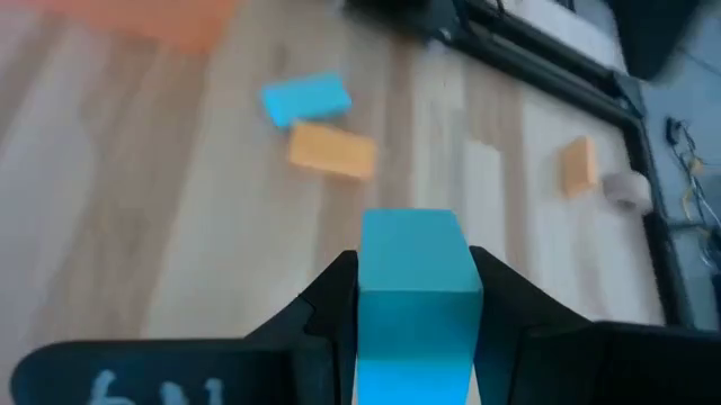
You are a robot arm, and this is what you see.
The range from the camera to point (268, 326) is 6.4 centimeters.
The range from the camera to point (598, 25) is 55.7 centimeters.
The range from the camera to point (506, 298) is 7.3 centimeters.
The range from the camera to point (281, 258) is 24.2 centimeters.
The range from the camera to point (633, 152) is 47.1 centimeters.
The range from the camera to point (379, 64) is 34.0 centimeters.
